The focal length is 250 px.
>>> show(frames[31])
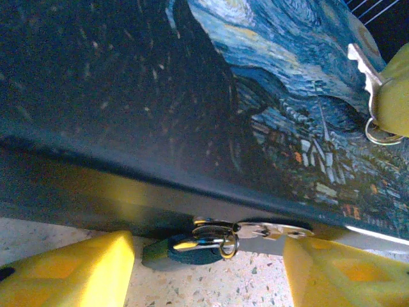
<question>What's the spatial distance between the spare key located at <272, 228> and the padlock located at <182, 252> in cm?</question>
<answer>3.5 cm</answer>
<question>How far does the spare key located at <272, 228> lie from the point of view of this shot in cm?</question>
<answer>7.3 cm</answer>
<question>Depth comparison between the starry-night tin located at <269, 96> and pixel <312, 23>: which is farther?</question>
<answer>pixel <312, 23></answer>
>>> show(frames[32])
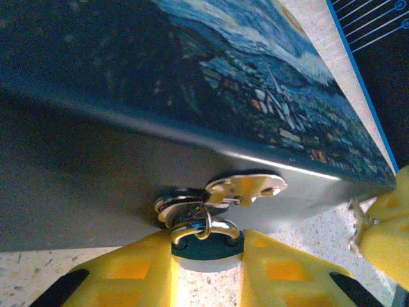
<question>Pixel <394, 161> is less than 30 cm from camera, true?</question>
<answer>no</answer>
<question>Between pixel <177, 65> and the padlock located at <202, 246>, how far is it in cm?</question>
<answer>5.6 cm</answer>
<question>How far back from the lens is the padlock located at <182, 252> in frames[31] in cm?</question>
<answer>9.0 cm</answer>
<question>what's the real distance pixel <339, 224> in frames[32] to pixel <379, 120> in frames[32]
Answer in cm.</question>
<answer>35.6 cm</answer>
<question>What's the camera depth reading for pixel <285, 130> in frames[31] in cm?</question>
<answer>6.8 cm</answer>
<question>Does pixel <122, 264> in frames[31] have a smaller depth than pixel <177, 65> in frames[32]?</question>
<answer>no</answer>
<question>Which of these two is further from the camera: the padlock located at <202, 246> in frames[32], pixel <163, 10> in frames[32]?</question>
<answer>the padlock located at <202, 246> in frames[32]</answer>
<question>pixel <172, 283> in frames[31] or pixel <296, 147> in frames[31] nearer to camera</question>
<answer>pixel <296, 147> in frames[31]</answer>
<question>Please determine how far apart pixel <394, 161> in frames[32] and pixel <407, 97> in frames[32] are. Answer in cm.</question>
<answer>13.2 cm</answer>
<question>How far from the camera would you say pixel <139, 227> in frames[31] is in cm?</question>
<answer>9.1 cm</answer>
